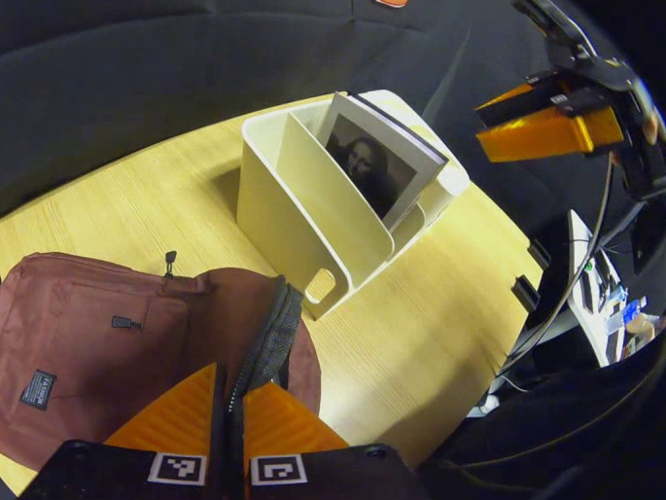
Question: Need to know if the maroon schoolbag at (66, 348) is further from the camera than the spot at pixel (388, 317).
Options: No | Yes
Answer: No

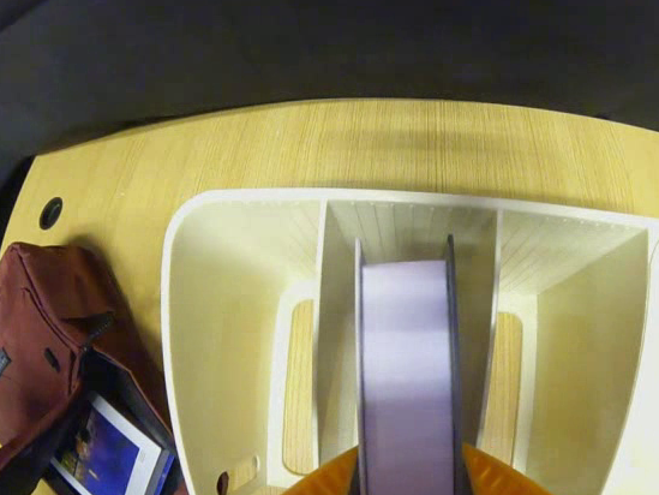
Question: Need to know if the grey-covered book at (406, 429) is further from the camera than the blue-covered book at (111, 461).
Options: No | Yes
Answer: No

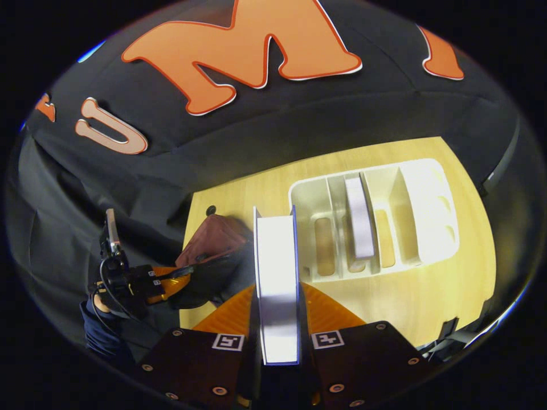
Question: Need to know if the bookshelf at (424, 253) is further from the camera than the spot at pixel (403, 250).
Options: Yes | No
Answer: No

